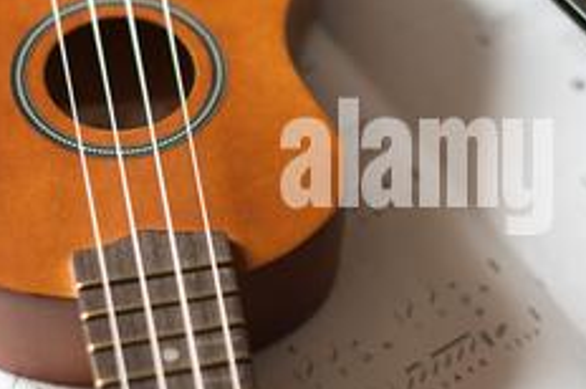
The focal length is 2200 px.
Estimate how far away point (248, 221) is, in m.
0.674
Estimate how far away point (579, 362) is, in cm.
71.6
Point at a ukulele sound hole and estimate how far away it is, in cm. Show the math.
Pixel: (119, 74)
Opposite edges: (46, 74), (193, 71)
Size in the image = √((193 − 46)² + (74 − 71)²) = 147 px
Real size ≈ 4.8 cm
Depth = focal length × real size / size in the image = 2200 × 4.8 / 147 = 71.8 cm
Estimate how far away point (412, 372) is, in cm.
71.0
